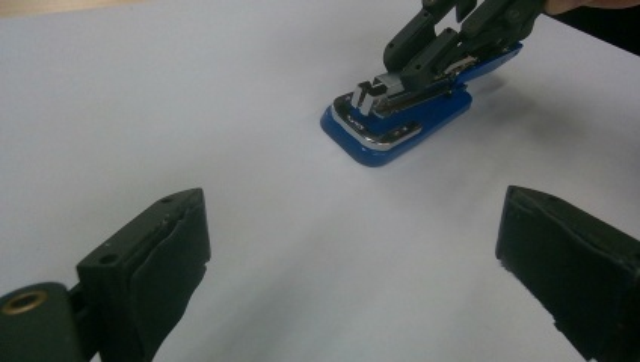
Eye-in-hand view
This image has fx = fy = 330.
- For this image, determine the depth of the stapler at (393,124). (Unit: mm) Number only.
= 220
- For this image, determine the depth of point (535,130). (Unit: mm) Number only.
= 280
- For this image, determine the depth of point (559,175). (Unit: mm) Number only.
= 246
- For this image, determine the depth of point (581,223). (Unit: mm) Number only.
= 71
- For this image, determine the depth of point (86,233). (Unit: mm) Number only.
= 153
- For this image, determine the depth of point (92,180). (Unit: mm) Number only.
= 171
